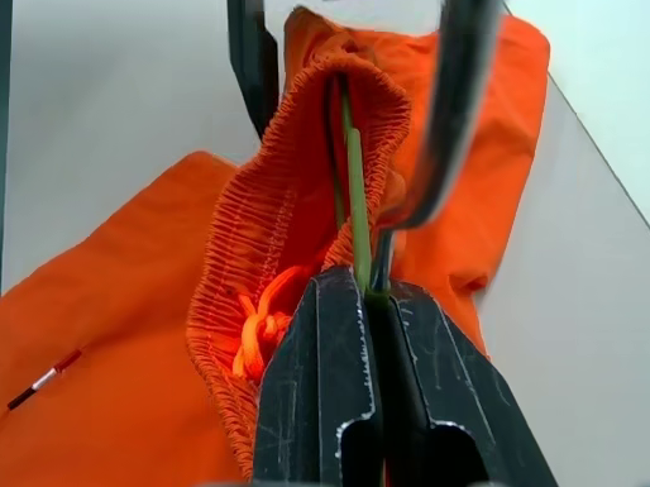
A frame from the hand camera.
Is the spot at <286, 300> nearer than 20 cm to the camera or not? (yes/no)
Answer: yes
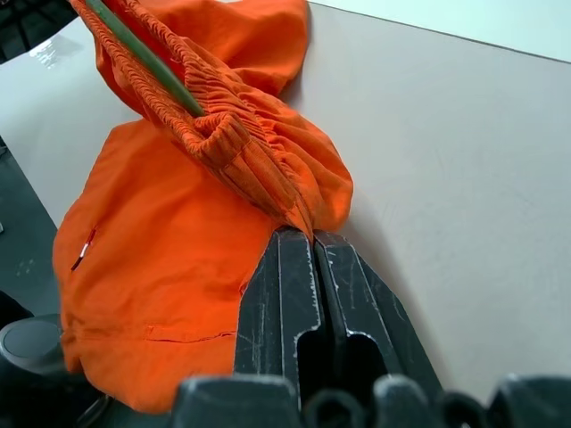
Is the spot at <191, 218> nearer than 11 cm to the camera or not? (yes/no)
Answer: no
